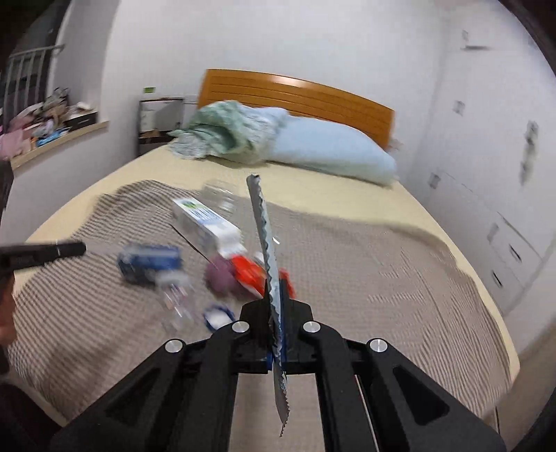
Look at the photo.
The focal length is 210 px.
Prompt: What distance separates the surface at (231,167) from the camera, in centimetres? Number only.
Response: 99.2

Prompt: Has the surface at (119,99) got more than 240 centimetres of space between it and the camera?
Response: No

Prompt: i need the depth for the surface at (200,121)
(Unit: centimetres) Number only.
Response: 93.7

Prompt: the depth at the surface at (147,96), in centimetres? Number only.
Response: 124.0

